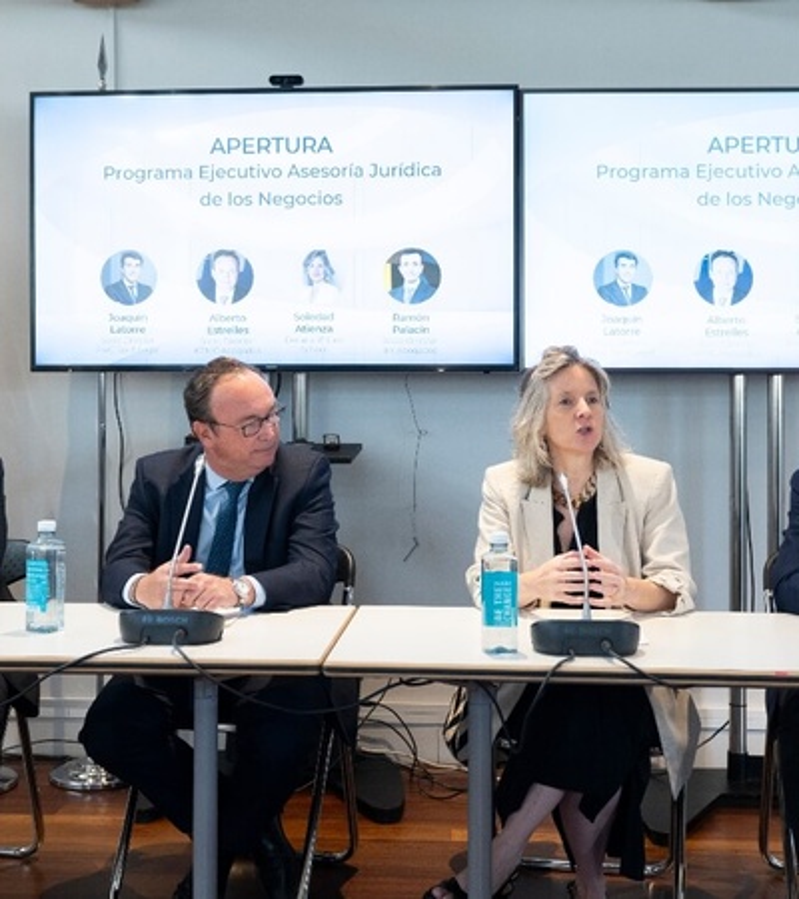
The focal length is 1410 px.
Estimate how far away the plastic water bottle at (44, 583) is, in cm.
294.9
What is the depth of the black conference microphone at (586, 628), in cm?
260.9
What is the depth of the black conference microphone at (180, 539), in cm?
268.9
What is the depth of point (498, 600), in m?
2.725
